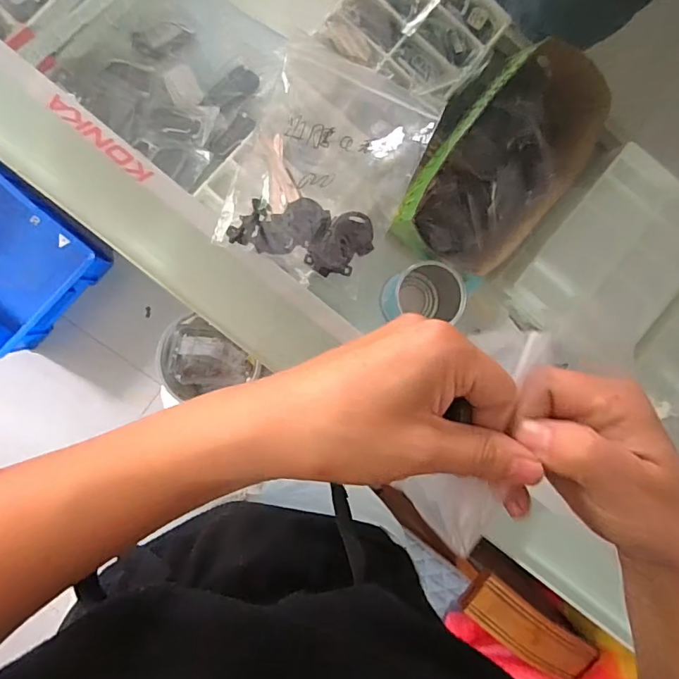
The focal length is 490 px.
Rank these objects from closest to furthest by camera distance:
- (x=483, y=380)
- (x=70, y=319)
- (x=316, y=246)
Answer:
1. (x=483, y=380)
2. (x=316, y=246)
3. (x=70, y=319)

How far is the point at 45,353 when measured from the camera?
1.179m

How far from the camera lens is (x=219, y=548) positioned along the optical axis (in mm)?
346

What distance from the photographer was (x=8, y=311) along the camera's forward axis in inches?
44.10

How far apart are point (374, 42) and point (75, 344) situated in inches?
38.23

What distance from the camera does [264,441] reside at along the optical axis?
16.9 centimetres

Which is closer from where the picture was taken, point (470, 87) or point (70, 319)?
point (470, 87)

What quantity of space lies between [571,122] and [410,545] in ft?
2.323

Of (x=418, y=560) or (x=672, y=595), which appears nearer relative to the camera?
(x=672, y=595)

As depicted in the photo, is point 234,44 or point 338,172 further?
point 234,44

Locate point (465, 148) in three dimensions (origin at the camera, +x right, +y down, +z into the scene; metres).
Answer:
(0.155, -0.236, 0.606)

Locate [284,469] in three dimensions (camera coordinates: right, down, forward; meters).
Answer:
(-0.019, 0.046, 0.172)

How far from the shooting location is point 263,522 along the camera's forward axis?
0.363m

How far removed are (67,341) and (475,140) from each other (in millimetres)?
1026

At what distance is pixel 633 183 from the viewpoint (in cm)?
61.6

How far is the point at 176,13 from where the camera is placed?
613 millimetres

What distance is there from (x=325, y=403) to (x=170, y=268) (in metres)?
0.231

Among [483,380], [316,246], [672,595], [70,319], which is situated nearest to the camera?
[483,380]

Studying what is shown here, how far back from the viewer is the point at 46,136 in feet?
1.114

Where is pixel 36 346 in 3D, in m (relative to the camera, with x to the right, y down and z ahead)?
(-0.716, 0.017, 1.157)

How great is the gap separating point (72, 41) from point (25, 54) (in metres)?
0.063

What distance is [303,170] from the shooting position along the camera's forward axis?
34.8 cm

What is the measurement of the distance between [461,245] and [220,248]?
358mm
